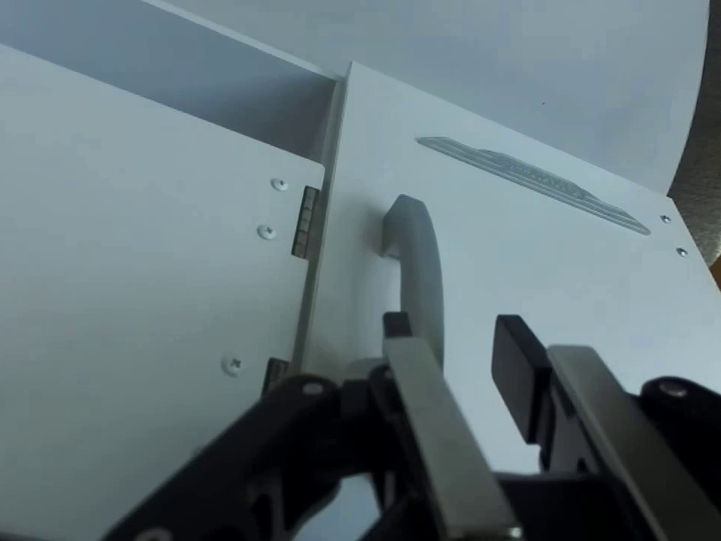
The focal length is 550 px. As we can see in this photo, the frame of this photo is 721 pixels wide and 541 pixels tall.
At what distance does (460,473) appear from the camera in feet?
0.277

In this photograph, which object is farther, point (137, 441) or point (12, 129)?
point (12, 129)

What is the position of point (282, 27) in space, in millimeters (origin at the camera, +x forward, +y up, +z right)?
(372, 164, -53)

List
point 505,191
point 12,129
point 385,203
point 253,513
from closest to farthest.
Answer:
point 253,513 < point 12,129 < point 385,203 < point 505,191

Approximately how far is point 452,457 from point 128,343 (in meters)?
0.113

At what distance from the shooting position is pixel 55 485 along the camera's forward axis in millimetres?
134

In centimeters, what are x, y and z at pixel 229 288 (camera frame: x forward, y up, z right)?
(18.9, -0.6, -4.5)

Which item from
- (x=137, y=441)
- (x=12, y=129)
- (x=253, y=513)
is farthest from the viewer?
(x=12, y=129)

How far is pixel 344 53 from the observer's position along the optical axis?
38.1cm

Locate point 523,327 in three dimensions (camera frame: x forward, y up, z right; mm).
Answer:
(160, -17, 47)

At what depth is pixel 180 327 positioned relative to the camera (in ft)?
0.569

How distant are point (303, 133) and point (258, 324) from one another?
0.616ft

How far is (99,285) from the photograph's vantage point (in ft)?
0.564

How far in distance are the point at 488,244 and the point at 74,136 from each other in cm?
18.0

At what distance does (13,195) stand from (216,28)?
0.168m

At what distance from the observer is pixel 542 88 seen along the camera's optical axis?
393 millimetres

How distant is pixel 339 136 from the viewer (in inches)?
10.54

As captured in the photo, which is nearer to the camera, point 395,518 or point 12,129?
point 395,518

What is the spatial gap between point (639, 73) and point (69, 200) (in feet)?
1.211

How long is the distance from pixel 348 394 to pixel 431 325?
0.193 feet

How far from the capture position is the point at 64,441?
141 millimetres

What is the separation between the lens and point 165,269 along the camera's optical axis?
184 mm

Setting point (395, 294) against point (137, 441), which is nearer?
point (137, 441)
